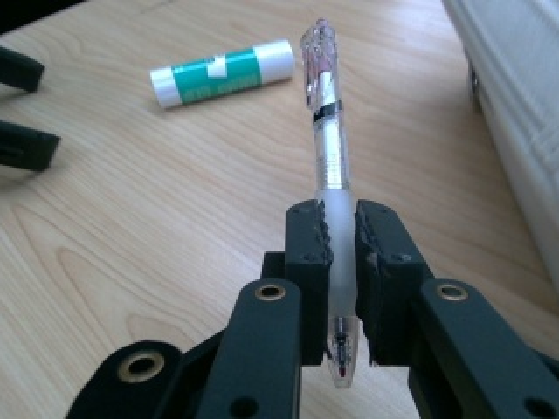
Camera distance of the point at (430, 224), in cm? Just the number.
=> 18.8
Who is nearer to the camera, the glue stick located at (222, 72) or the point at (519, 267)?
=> point at (519, 267)
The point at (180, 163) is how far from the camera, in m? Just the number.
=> 0.233
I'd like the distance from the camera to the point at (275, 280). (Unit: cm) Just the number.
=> 7.5
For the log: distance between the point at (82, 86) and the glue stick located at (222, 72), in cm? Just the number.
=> 11.9
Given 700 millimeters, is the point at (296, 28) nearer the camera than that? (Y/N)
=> Y.
